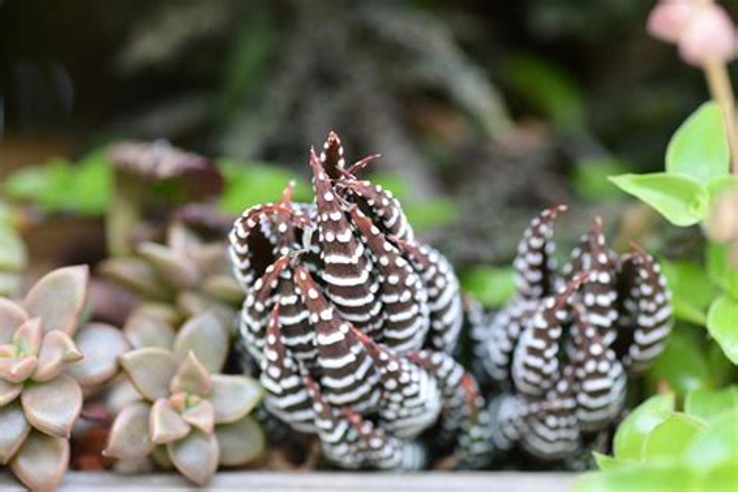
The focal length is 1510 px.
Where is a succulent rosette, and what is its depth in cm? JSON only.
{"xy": [355, 323], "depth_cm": 36.8}
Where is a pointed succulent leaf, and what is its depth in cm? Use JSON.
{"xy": [134, 277], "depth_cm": 42.7}
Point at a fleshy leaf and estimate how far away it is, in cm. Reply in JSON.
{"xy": [668, 195], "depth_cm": 37.2}
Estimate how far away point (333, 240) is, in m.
0.350
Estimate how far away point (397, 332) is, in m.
0.373
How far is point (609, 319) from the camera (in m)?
0.379
